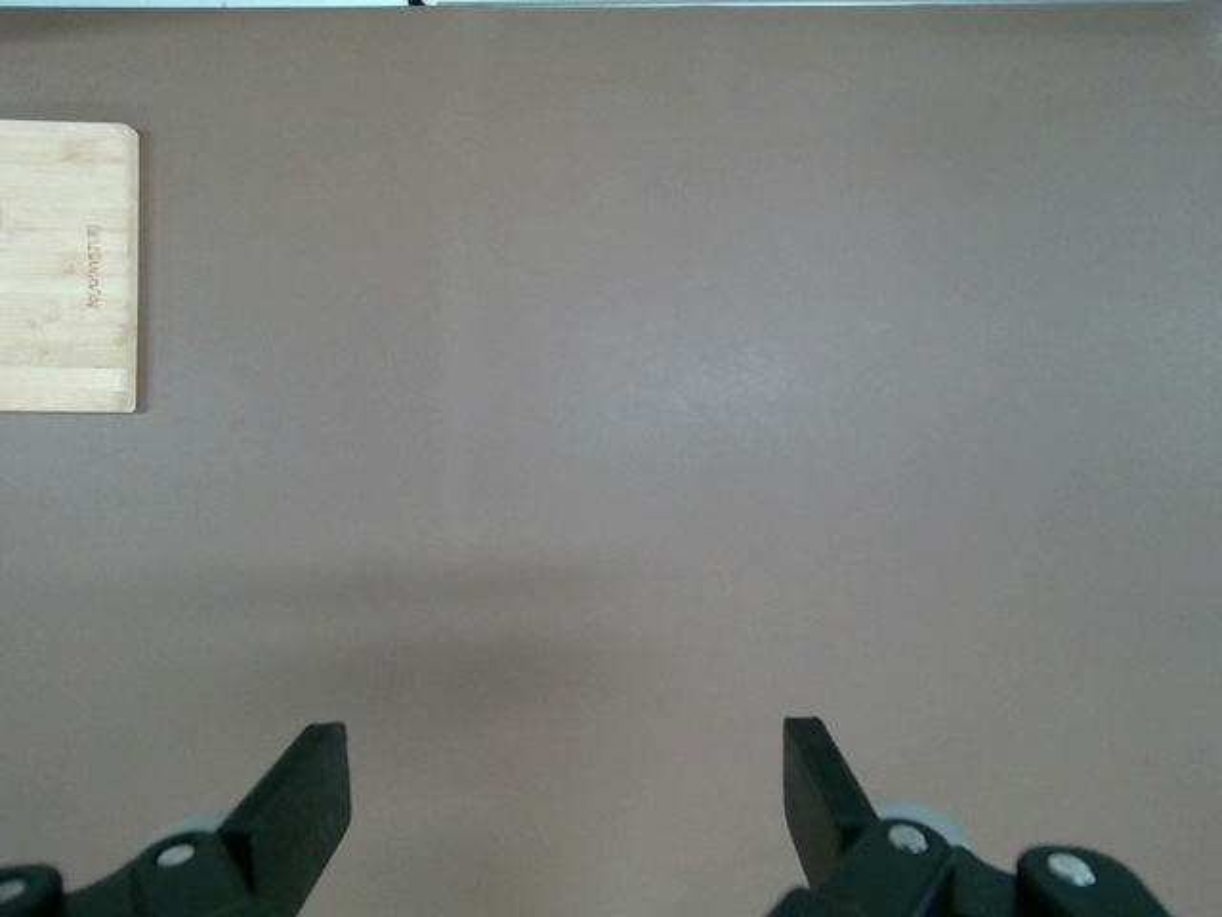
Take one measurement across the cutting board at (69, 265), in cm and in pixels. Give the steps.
True size ~ 23.7 cm
Endpoints: (69, 123), (69, 409)
Size in pixels = 409 - 123 = 286 px
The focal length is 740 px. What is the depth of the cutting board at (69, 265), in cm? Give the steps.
Distance = focal length * true size / size in pixels = 740 * 23.7 / 286 = 61.3 cm
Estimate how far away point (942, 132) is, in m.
0.64
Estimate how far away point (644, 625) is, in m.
0.64
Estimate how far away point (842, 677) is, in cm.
64.1
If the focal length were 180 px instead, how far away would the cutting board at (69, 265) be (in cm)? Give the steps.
Distance = focal length * true size / size in pixels = 180 * 23.7 / 286 = 14.9 cm
